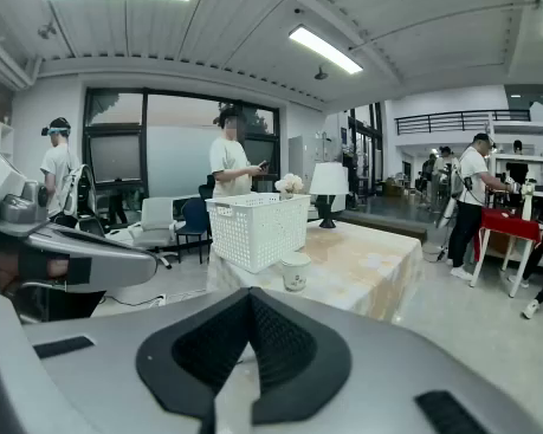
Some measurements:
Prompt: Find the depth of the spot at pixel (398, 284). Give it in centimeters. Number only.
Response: 58.9

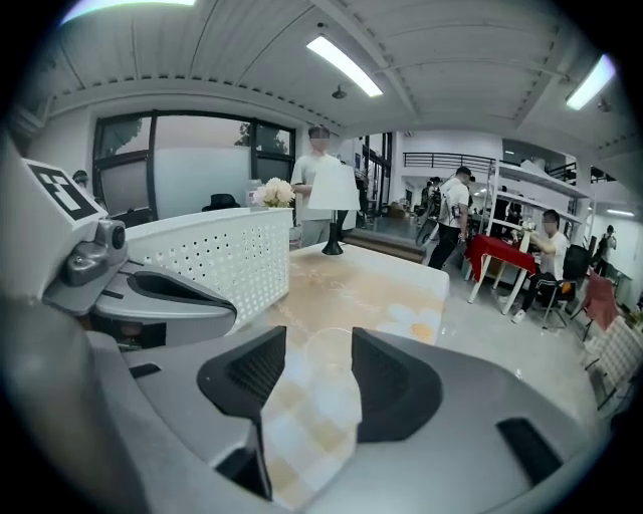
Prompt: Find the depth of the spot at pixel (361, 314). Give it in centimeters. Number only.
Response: 31.3

